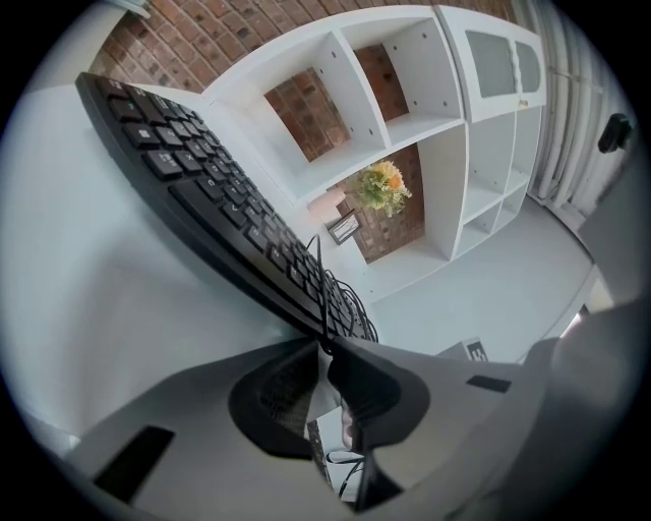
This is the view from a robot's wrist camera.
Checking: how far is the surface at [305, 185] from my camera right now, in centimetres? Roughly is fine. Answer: ~34cm
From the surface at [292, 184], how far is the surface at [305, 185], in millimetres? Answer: ~44mm
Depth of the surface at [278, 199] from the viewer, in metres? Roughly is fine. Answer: ~0.26m
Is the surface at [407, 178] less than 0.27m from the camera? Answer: no
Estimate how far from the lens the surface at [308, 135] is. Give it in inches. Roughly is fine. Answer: ~18in
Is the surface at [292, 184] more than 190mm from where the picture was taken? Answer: yes
